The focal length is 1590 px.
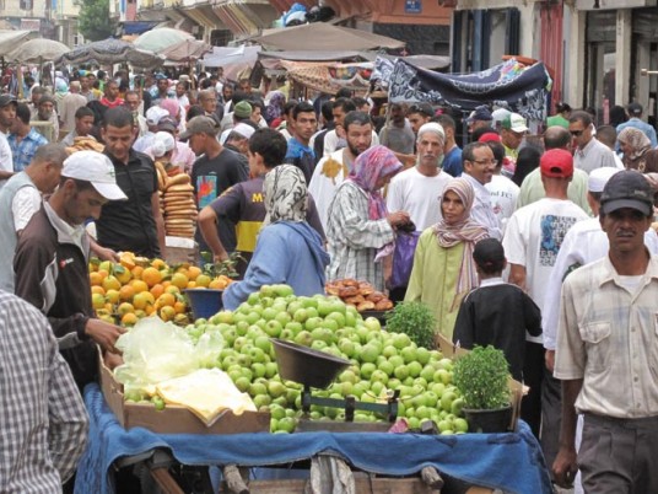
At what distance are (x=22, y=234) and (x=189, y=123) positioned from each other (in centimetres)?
679

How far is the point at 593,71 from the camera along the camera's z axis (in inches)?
1065

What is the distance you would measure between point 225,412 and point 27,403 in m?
2.09

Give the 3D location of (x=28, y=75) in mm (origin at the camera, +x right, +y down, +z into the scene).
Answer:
(-9963, -5684, 52591)

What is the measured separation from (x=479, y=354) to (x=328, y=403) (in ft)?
2.11

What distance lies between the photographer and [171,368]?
260 inches

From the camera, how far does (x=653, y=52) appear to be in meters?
24.8

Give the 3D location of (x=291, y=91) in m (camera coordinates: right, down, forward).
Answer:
(-0.76, -3.17, 32.34)

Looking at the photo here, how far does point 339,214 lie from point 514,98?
23.7 ft

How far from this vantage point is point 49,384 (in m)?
4.35

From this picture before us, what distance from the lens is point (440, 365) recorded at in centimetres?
693

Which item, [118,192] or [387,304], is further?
[387,304]

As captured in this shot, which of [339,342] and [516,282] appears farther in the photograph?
[516,282]

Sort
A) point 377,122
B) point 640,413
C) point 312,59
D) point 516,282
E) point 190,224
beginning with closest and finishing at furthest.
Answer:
1. point 640,413
2. point 516,282
3. point 190,224
4. point 377,122
5. point 312,59

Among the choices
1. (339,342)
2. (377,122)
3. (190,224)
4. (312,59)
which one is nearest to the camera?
(339,342)

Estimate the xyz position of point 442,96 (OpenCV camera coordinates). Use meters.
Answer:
(1.24, -1.65, 17.36)

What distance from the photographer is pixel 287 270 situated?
801 cm

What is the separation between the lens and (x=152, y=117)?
67.9 ft

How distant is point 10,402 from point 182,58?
133 ft

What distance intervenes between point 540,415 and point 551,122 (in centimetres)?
942

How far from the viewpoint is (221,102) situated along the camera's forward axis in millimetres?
33555

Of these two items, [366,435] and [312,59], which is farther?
[312,59]

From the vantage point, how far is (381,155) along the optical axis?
34.0ft
